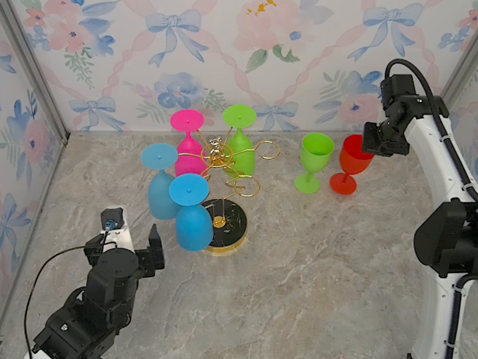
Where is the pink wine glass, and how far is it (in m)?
(191, 158), 0.775 m
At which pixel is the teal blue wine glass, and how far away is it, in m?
(160, 157), 0.773 m
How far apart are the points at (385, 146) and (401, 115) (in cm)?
15.0
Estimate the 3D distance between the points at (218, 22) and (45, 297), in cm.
79.9
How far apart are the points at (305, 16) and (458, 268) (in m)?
0.674
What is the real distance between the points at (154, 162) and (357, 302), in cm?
57.4
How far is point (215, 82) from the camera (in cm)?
112.7
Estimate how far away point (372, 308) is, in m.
0.886
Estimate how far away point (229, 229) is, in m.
0.995
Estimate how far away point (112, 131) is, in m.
1.262
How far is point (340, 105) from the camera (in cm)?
119.3
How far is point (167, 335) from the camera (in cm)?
84.2
